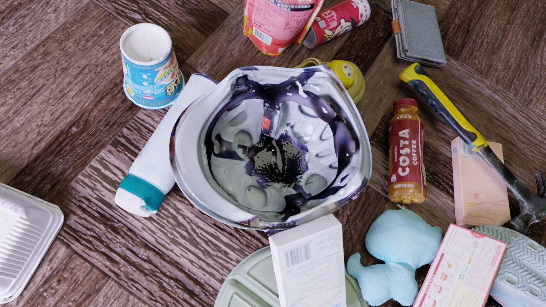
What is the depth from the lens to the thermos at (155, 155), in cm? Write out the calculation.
Opposite edges: (210, 77), (128, 212)
True span across the view ≈ 23.3 cm
Span in pixels = sqrt((210 - 128)^2 + (212 - 77)^2) = 158 px
Focal length ≈ 390 px
Depth = focal length * true span / span in pixels = 390 * 23.3 / 158 = 57.5 cm
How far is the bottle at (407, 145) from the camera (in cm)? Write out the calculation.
Opposite edges: (407, 98), (407, 204)
True span across the view ≈ 17.5 cm
Span in pixels = 204 - 98 = 106 px
Depth = focal length * true span / span in pixels = 390 * 17.5 / 106 = 64.4 cm
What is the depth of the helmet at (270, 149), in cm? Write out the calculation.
Opposite edges: (169, 149), (371, 149)
True span across the view ≈ 28.5 cm
Span in pixels = 371 - 169 = 202 px
Depth = focal length * true span / span in pixels = 390 * 28.5 / 202 = 55.0 cm
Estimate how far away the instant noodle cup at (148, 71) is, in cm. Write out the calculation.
Opposite edges: (152, 23), (152, 109)
True span across the view ≈ 13.0 cm
Span in pixels = 109 - 23 = 86 px
Depth = focal length * true span / span in pixels = 390 * 13.0 / 86 = 59.0 cm
